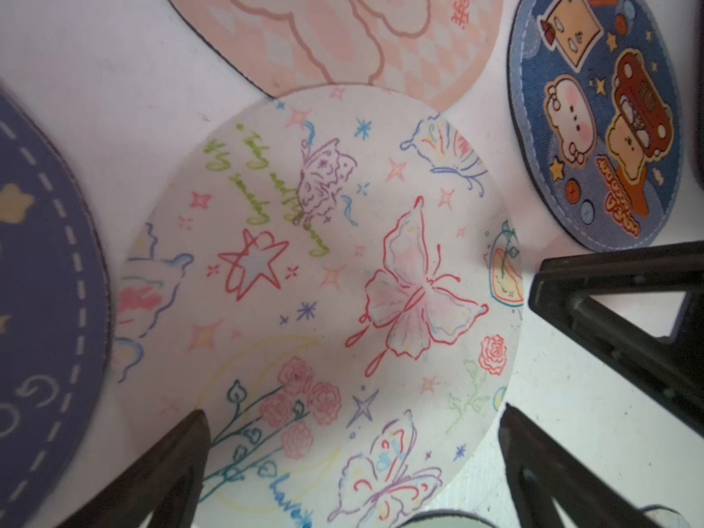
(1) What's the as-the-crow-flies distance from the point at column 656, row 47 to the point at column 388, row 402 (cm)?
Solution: 30.8 cm
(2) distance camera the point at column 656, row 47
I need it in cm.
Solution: 21.8 cm
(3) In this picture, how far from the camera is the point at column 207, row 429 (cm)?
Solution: 9.8 cm
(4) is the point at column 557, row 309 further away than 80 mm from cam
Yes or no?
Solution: Yes
